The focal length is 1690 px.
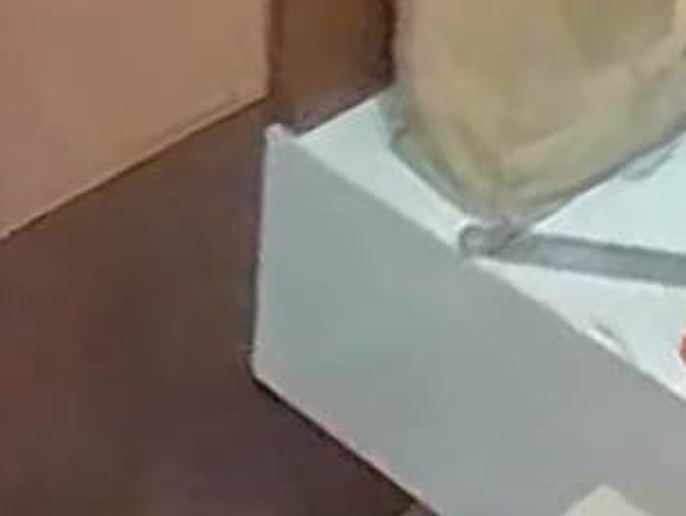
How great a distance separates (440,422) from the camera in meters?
1.026

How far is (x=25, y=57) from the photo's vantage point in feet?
2.723

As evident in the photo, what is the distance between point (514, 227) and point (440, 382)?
0.136 meters

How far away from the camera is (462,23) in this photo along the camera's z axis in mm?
882

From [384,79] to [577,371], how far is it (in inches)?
8.38

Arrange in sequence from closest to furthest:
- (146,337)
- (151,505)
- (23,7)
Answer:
1. (23,7)
2. (146,337)
3. (151,505)

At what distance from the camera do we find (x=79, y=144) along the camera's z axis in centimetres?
87.4

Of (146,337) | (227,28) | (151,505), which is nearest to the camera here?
(227,28)

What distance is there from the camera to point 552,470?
3.411 ft

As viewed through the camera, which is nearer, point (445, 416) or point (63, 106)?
point (63, 106)

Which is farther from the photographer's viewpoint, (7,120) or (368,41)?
(368,41)

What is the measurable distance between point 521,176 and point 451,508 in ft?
0.760

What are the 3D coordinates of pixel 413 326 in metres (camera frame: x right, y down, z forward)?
(0.042, 0.041, 1.012)

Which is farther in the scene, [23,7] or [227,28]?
[227,28]

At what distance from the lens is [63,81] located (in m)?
0.851

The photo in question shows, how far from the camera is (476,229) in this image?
91.6 centimetres

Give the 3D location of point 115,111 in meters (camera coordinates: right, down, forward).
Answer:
(-0.118, -0.076, 0.883)

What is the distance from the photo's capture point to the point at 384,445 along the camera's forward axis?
1.027 m

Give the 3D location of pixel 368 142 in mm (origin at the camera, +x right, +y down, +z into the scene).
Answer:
(15, -66, 975)

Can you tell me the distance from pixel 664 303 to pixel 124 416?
0.361 metres

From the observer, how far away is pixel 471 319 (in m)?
1.015

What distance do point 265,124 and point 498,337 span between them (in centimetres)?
19.3

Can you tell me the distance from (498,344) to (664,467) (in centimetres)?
12.9
